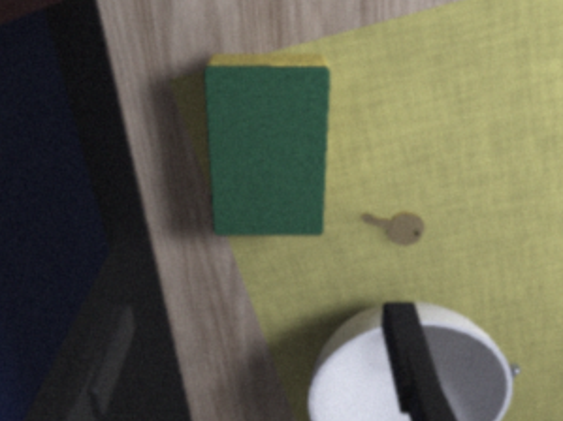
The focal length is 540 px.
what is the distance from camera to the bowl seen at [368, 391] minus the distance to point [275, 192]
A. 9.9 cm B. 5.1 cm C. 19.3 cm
A.

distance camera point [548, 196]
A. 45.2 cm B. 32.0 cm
B.

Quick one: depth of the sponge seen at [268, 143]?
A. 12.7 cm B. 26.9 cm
B.

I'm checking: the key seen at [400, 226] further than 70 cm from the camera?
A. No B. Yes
A.

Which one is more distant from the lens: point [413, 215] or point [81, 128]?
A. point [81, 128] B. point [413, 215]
A.

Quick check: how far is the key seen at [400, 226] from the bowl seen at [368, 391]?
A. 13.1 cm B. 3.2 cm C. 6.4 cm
A.

